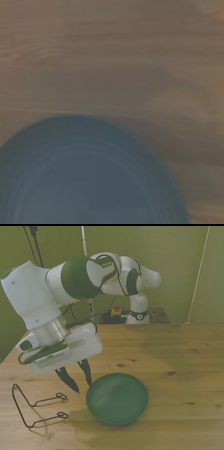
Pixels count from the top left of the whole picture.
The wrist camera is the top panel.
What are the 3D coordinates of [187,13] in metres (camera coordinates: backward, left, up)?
(-0.263, -0.069, 0.090)

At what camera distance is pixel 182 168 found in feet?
0.803

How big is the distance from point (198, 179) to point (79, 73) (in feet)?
0.497

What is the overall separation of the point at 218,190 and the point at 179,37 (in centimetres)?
13.7

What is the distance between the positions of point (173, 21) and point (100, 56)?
77 millimetres

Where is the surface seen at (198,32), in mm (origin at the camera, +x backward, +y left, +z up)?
(-257, -78, 71)

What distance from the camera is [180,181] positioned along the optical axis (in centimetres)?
24.2

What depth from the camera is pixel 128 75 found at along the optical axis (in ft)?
0.895

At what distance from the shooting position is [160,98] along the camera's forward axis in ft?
0.852

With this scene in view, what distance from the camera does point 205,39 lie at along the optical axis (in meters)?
0.255

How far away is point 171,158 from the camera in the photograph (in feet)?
0.814

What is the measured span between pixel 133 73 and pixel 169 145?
75 mm

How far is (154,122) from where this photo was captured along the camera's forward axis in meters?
0.258

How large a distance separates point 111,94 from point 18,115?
10.4 cm

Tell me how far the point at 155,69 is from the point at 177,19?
0.050 meters

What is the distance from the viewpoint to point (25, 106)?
304 mm

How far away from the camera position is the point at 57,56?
11.93 inches

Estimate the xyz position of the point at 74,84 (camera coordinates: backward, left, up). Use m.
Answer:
(-0.291, 0.038, 0.028)
